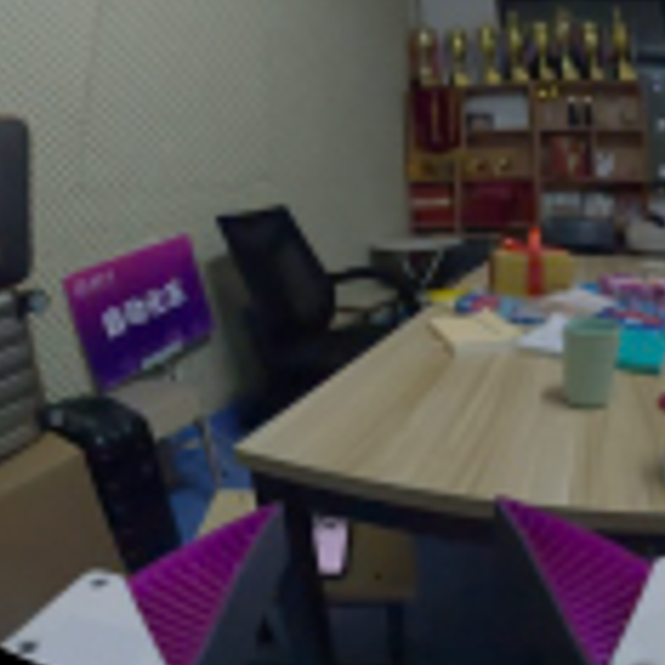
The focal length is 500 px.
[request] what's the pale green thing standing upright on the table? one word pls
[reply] Cup.
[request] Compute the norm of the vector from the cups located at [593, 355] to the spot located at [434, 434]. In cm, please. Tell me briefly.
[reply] approx 24 centimeters
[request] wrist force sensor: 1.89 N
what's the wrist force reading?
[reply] 1.89 N
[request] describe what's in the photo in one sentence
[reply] A gripper view of an office-like room with a cluttered table, black chairs, a purple sign and shelves topped with a row of gold trophies.
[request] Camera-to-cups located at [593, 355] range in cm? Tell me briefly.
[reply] Depth: 60 centimeters.
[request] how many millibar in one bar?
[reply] There are 1000 millibar in one bar.
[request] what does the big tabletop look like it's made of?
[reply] It looks like light wood or a wood-grain laminate.
